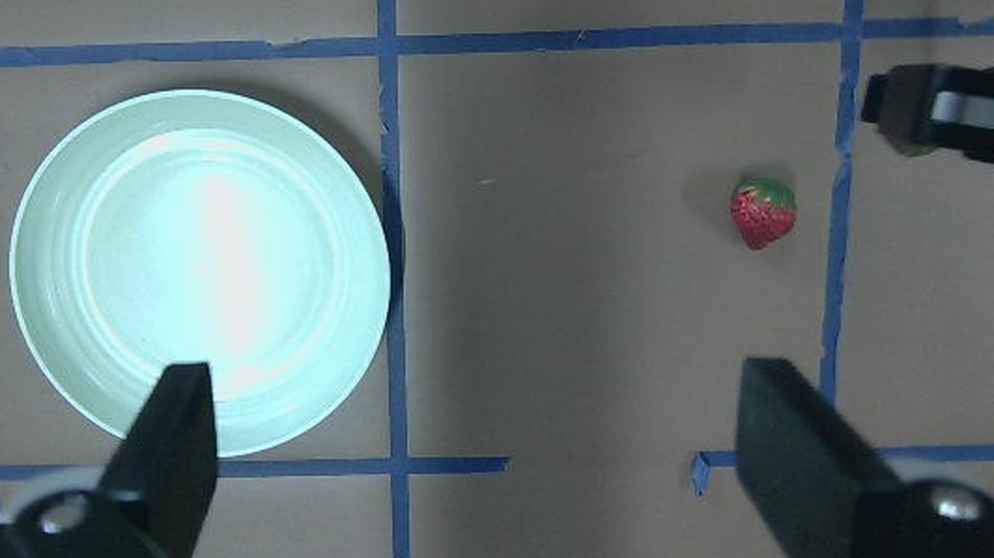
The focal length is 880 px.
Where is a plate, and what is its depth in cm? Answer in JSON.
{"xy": [195, 228], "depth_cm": 46.5}
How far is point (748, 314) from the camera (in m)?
0.477
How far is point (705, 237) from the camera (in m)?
0.467
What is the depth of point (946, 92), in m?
0.287
